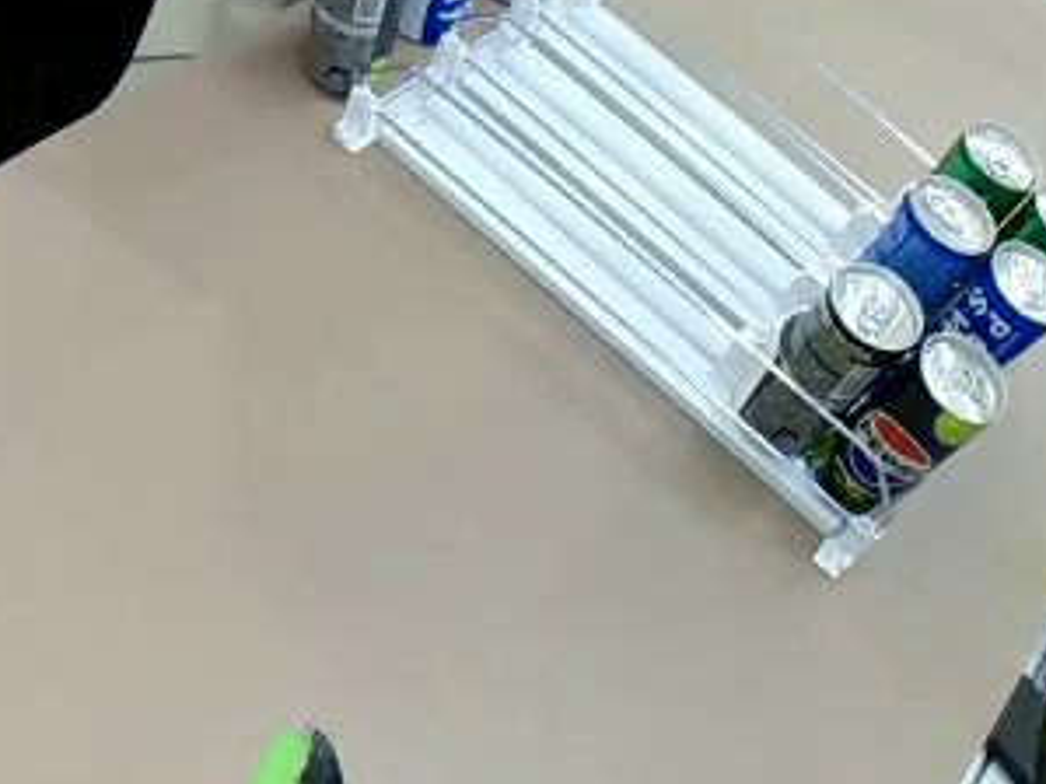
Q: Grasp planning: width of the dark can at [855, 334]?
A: Around 0.052 m.
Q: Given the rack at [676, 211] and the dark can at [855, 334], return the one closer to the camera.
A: The dark can.
